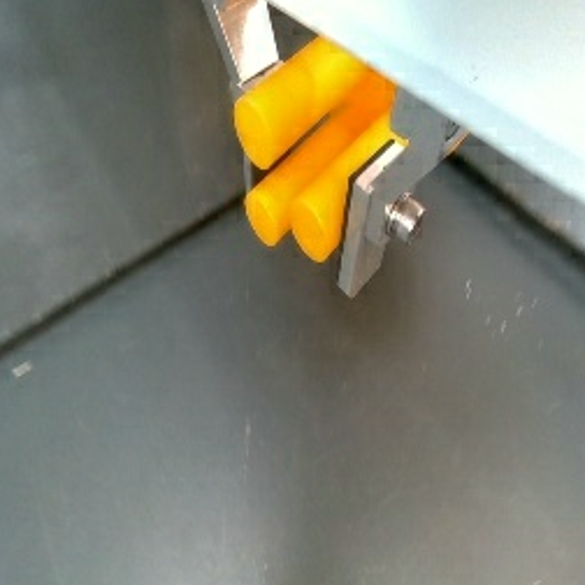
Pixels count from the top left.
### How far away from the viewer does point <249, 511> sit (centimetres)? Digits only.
13.6

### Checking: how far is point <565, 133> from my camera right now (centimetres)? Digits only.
6.0

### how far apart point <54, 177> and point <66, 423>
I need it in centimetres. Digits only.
8.4

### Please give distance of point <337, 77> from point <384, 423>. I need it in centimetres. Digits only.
10.5

